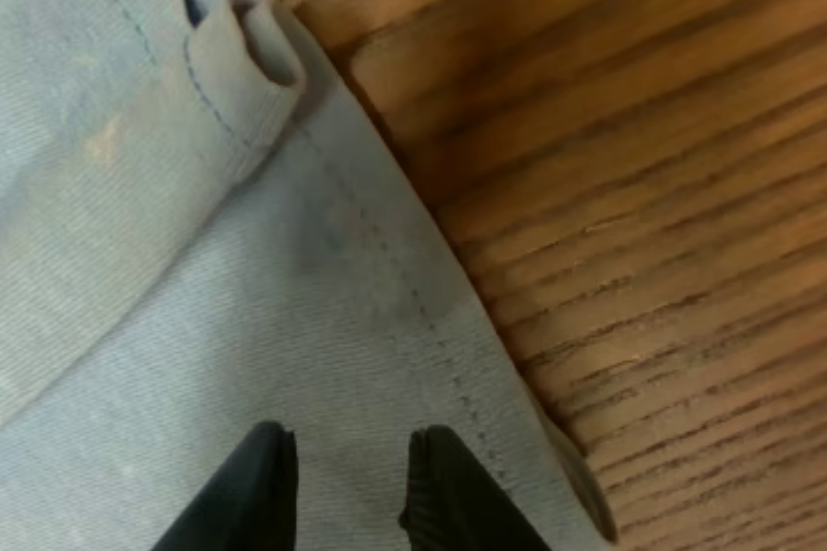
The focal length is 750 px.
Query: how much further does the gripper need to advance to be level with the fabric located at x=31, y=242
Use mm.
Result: 39 mm
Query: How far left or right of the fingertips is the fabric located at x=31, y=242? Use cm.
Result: 5.4 cm to the left
